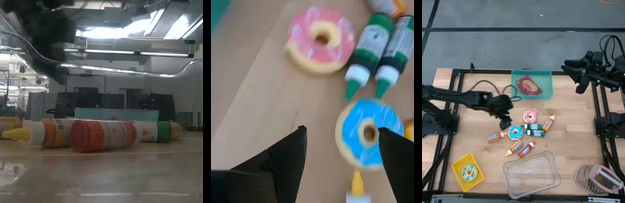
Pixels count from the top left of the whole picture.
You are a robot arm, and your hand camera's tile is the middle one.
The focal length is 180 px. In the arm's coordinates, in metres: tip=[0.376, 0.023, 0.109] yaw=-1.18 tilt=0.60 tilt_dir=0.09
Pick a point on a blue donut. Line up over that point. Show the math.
Blue donut: at (367, 134)
Going straight down, the gripper lands at: (315, 139)
Offset right in the image ~ 0.054 m
Offset up in the image ~ 0.006 m
Image right, in the arm's axes = (cos(yaw), sin(yaw)) = (cos(-1.18), sin(-1.18)) = (0.381, -0.925)
Image up, in the arm's axes = (-sin(yaw), cos(yaw)) = (0.925, 0.381)
Move = offset right * image right + offset up * image up = 0.054 * (0.381, -0.925) + 0.006 * (0.925, 0.381) = (0.026, -0.048) m
Target = tip + move = (0.376, 0.023) + (0.026, -0.048) = (0.402, -0.025) m
Length of the move = sqrt(0.026**2 + (-0.048)**2) = 0.055 m
Lined up before the move (within 0.02 m)? 0.055 >= 0.02, so no
